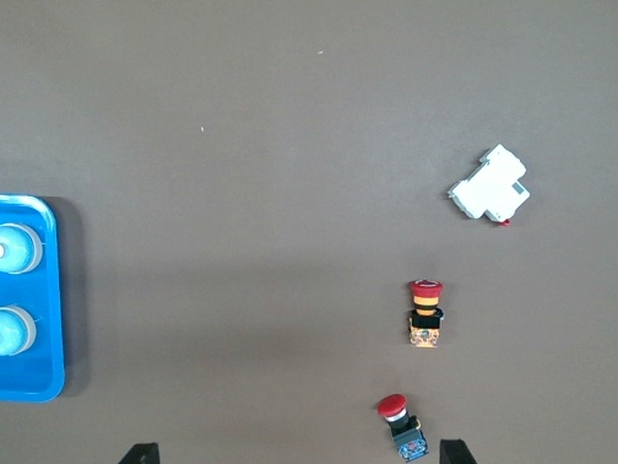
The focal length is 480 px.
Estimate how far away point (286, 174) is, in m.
0.574
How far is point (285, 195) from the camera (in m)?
0.578
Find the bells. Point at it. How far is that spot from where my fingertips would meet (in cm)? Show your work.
Where the fingertips would meet: at (300, 449), depth ≈ 16.4 cm
Bells: at (4, 333), depth ≈ 58.6 cm
Forward = object depth - fingertip depth = 58.6 - 16.4 = 42.2 cm
Right of the fingertips ≈ -39.7 cm
Down from the fingertips ≈ 1.0 cm
Total distance = √(forward² + right² + down²) = √(42.2² + (-39.7)² + 1.0²) = 57.9 cm
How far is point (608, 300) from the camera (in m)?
0.574
